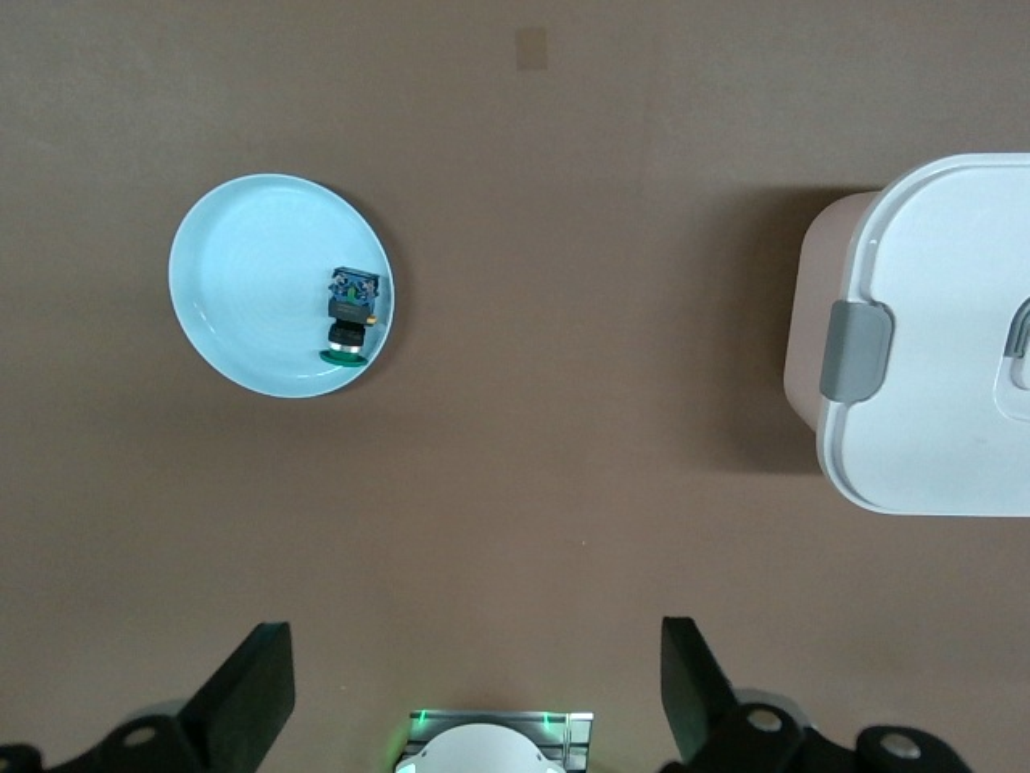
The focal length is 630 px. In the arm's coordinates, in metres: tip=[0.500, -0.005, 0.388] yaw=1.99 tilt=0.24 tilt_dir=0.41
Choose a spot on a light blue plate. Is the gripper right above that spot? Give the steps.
Light blue plate: pixel (259, 248)
Where the gripper would land: (508, 318)
Offset right in the picture ≈ -0.206 m
Offset up in the picture ≈ 0.064 m
Picture right, in the arm's axes = (cos(yaw), sin(yaw)) = (cos(1.99), sin(1.99)) = (-0.407, 0.913)
Picture up, in the arm's axes = (-sin(yaw), cos(yaw)) = (-0.913, -0.407)
Move = offset right × picture right + offset up × picture up = -0.206 × (-0.407, 0.913) + 0.064 × (-0.913, -0.407) = (0.025, -0.214) m
Target = tip + move = (0.500, -0.005) + (0.025, -0.214) = (0.525, -0.219) m
Distance to move = √(0.025² + (-0.214)²) = 0.215 m
Lined up (within 0.02 m)? 0.215 ≥ 0.02, so no
